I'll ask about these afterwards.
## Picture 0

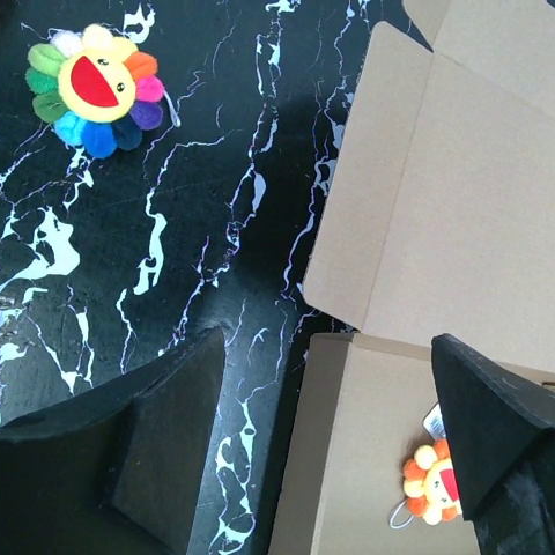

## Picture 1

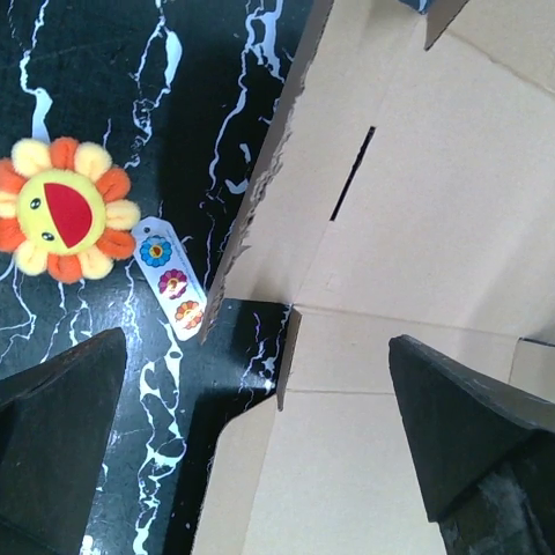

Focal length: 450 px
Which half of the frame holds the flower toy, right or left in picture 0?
left

